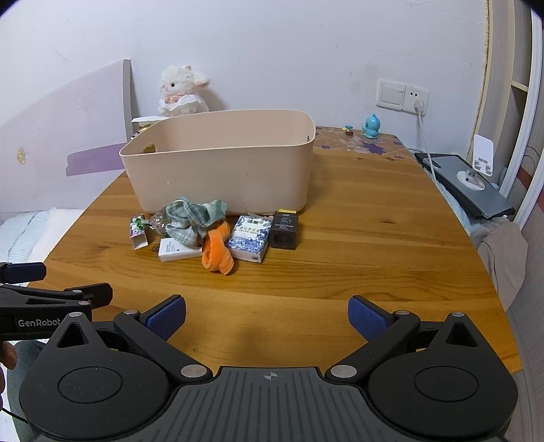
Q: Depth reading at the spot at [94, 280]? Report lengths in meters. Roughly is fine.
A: 0.30 m
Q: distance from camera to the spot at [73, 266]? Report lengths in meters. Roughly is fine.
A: 0.32 m
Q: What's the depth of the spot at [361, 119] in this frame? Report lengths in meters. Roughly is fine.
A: 0.71 m
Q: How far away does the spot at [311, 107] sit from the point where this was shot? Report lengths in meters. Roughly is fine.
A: 0.71 m
